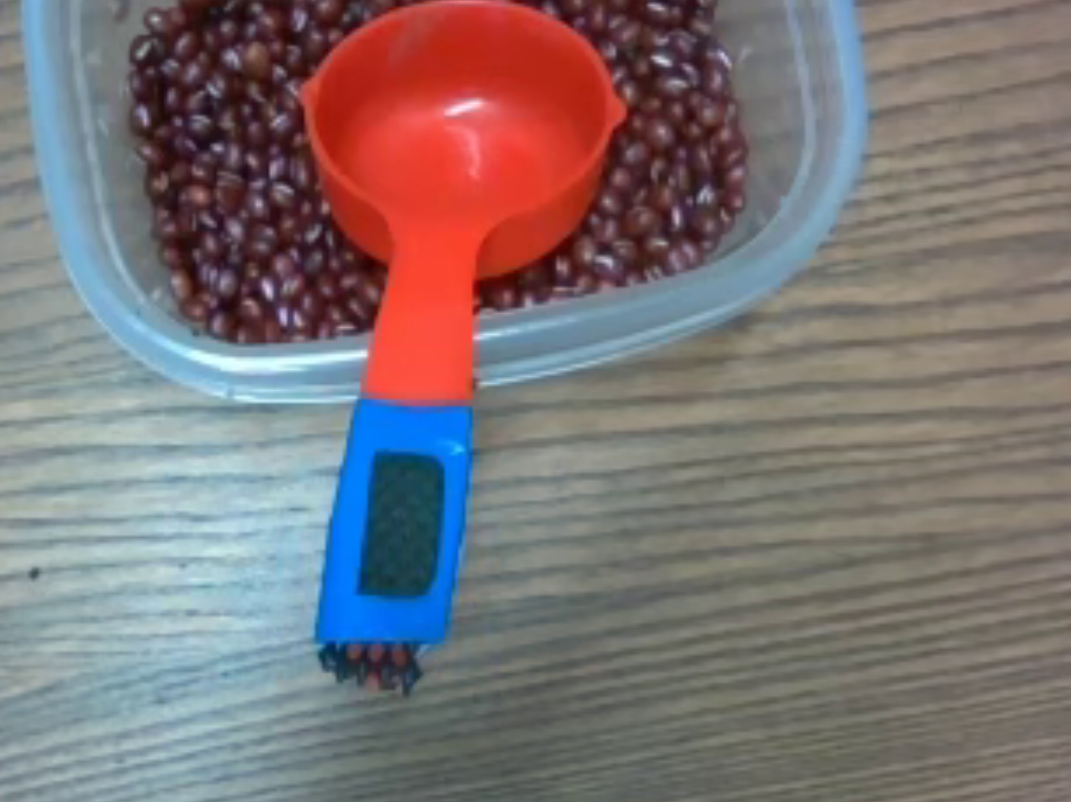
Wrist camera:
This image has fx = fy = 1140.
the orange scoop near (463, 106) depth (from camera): 265 millimetres
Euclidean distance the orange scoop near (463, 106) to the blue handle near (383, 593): 132 millimetres
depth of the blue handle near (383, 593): 194 millimetres
